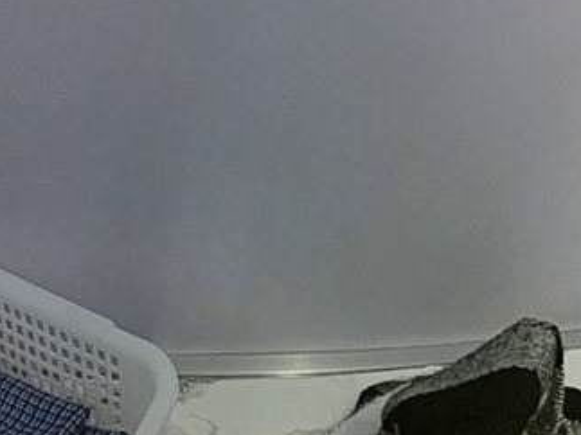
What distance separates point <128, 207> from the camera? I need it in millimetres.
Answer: 418 mm
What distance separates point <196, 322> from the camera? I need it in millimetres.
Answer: 495 mm
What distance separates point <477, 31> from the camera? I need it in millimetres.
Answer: 351 mm
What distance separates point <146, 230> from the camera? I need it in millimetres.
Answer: 432 mm
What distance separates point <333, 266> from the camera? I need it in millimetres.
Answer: 468 mm
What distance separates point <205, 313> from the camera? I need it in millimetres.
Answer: 489 mm
